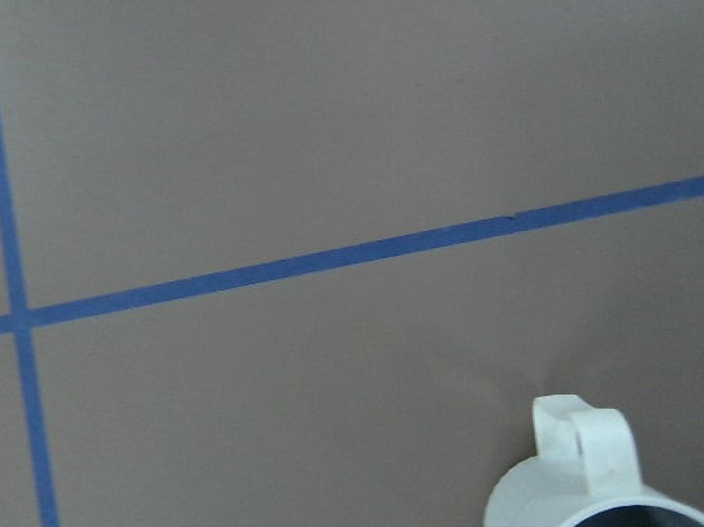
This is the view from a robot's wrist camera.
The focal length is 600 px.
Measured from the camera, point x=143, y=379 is 0.317 m away.
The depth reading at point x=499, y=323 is 0.309 m.
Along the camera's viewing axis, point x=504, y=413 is 0.305 m out.
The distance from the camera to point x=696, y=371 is 0.301 m.
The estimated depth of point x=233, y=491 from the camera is 0.309 m.
